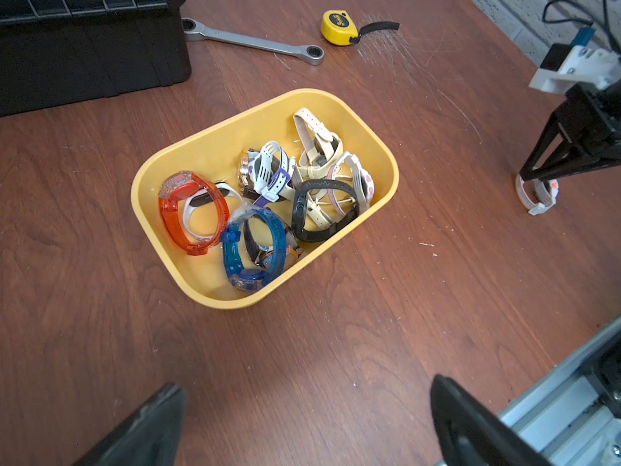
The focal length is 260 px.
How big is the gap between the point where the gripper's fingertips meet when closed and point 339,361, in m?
0.177

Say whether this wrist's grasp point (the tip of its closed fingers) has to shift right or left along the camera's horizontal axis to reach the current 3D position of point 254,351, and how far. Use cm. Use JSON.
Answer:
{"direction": "left", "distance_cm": 5.5}

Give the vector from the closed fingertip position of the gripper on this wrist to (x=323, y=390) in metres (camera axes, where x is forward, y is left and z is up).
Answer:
(0.150, -0.012, -0.087)

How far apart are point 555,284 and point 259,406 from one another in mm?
374

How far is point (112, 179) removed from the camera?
0.976 feet

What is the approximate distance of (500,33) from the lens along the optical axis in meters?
0.544

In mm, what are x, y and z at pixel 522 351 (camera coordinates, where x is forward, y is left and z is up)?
(284, -234, -123)

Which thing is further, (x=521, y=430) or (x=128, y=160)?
(x=128, y=160)

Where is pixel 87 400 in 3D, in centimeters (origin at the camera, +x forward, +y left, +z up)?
(21.7, 18.7, -13.1)

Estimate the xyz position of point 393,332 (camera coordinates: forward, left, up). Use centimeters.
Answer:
(27.4, -8.8, -9.8)

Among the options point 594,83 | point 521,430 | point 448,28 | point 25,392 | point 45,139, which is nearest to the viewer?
point 25,392

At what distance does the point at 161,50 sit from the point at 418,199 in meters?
0.365

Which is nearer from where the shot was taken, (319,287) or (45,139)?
(319,287)

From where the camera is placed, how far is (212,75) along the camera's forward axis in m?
0.381

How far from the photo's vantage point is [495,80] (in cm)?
47.6

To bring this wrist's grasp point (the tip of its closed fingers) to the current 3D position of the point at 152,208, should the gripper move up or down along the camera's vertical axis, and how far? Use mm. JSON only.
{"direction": "up", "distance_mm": 73}

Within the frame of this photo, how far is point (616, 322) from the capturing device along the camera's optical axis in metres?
0.315

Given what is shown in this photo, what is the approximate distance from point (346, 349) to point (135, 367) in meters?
0.195

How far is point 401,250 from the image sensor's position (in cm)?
31.3

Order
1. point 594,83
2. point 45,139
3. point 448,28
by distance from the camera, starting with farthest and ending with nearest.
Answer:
point 448,28, point 45,139, point 594,83

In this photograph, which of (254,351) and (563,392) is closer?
(254,351)

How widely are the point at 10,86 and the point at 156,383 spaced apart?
1.105 feet

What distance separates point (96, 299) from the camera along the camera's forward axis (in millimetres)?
248

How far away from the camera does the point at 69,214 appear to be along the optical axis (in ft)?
0.904

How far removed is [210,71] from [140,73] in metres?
0.092

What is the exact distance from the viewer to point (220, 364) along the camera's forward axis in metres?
0.241

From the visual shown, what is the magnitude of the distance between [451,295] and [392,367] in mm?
107
